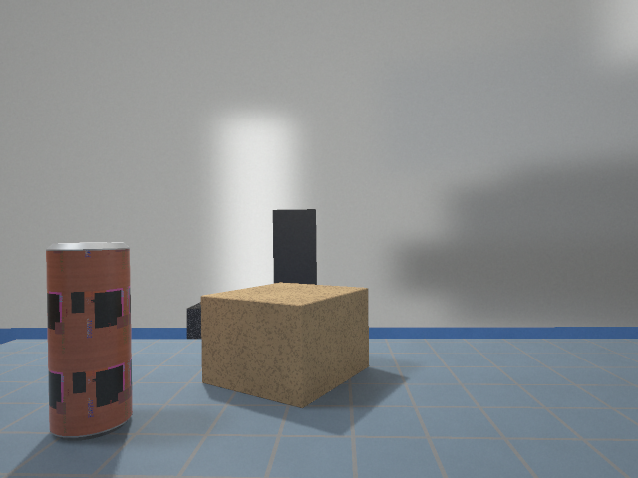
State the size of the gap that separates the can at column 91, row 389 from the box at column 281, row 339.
approximately 3 in

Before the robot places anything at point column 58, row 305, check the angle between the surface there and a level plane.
approximately 90°

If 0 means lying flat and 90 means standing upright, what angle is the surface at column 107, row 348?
approximately 90°

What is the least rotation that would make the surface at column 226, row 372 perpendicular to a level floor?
approximately 0°

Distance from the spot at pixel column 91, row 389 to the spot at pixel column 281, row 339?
approximately 5 in

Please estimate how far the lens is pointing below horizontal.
approximately 0°

